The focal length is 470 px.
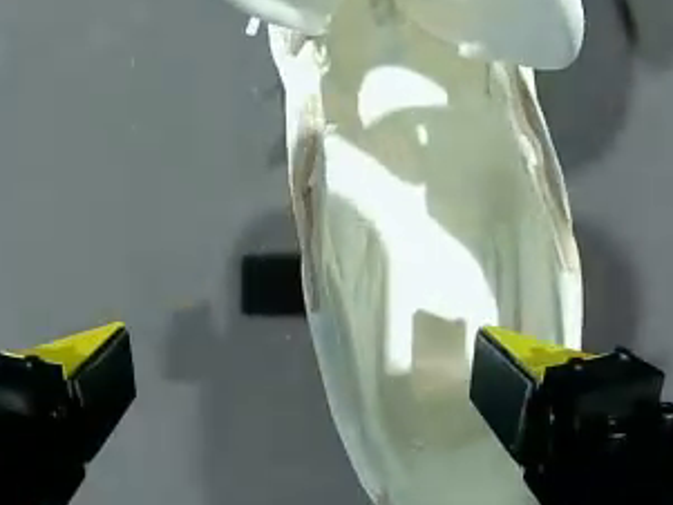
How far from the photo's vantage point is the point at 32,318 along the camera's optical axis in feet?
0.766

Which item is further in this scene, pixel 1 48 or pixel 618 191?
pixel 1 48

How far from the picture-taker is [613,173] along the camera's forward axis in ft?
0.661

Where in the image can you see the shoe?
(441,302)

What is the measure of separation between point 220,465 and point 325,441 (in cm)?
5.9

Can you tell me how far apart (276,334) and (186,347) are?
4.7 centimetres

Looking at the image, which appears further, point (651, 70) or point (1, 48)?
point (1, 48)

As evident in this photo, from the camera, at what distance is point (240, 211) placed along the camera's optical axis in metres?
0.218

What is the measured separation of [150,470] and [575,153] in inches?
10.94

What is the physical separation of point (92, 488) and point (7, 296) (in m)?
0.128

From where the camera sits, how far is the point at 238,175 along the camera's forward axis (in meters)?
0.217

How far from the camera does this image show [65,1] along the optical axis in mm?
217

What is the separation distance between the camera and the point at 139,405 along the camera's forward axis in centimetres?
23.1

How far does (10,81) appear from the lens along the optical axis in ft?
0.734

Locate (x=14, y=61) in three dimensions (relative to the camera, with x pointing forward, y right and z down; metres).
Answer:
(0.223, -0.198, -0.107)

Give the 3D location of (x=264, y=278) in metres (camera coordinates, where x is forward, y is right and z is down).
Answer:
(0.220, -0.033, 0.012)

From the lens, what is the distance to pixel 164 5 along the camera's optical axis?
0.213 m
